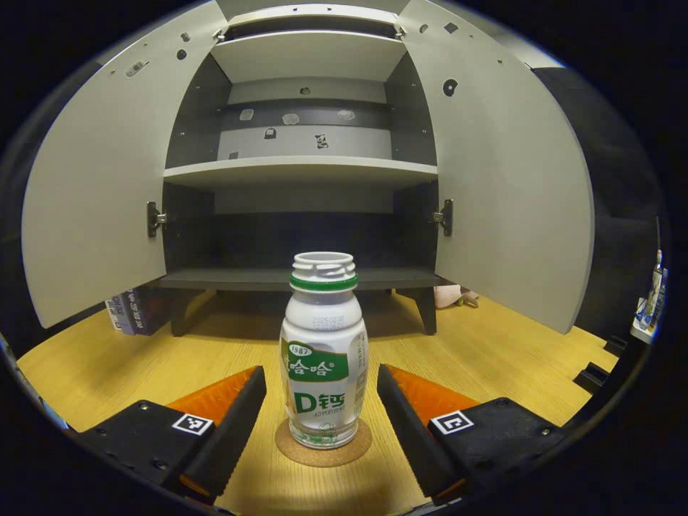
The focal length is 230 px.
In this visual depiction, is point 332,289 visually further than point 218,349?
No

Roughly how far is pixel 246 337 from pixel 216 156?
1.707 feet

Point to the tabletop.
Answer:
(102,365)

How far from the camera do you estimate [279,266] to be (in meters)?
0.37

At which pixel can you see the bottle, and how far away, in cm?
(324, 351), 10.3 cm

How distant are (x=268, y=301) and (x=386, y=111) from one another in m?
0.68

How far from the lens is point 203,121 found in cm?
37.5

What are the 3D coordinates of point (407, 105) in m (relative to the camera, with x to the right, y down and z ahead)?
(0.158, -0.401, 0.408)

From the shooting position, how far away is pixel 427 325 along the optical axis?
377 millimetres

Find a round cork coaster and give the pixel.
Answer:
(324, 458)

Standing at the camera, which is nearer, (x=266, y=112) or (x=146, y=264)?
(x=146, y=264)

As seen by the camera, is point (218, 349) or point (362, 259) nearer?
point (218, 349)

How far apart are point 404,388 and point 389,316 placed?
1.160ft

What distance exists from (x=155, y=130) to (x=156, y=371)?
41.1 centimetres

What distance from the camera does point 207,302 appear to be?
1.489ft

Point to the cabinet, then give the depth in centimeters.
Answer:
(303, 171), 33.9 centimeters

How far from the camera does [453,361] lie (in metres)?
0.29

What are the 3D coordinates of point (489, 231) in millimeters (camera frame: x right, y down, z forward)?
(170, -35, 227)

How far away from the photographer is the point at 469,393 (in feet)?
0.71

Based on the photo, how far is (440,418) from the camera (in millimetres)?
67

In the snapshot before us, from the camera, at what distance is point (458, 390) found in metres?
0.23
